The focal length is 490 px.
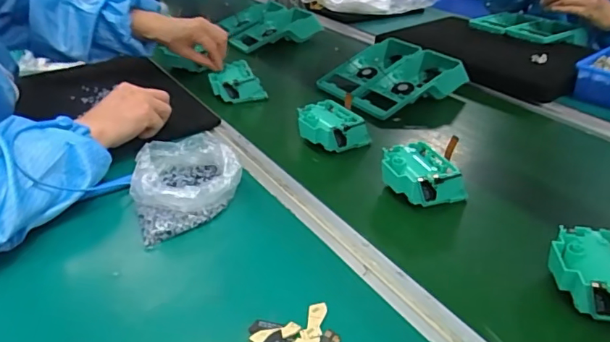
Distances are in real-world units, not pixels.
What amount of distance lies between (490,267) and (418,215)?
9.8 centimetres

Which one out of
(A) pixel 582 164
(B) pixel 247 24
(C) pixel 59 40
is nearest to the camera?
(A) pixel 582 164

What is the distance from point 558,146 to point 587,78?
0.189 meters

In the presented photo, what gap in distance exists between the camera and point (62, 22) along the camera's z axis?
2.455ft

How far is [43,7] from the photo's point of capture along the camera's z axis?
2.387ft

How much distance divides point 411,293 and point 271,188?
8.17 inches

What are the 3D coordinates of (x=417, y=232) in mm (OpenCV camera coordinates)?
(114, 62, 494)

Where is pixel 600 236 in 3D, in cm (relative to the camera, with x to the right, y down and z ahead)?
(25.6, 5.7, 42.2)

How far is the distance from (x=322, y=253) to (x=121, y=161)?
0.904 feet

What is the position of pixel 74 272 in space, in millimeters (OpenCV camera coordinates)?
(-208, 92, 443)

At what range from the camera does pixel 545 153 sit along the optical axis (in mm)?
631

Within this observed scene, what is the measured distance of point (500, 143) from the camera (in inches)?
25.86

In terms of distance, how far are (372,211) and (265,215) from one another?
0.381ft

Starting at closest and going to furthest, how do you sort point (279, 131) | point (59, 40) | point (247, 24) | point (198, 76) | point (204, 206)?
point (204, 206) → point (59, 40) → point (198, 76) → point (279, 131) → point (247, 24)

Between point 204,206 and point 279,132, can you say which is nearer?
point 204,206

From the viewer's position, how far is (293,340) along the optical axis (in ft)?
1.193

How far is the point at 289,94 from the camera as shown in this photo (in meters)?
0.911

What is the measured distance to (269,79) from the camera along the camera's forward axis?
92.0 cm

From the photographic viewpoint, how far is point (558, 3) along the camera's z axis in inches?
36.59

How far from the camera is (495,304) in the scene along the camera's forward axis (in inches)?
16.05

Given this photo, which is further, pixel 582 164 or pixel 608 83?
pixel 608 83

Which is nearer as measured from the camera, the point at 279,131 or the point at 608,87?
the point at 608,87

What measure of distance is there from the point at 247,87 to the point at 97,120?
0.255m
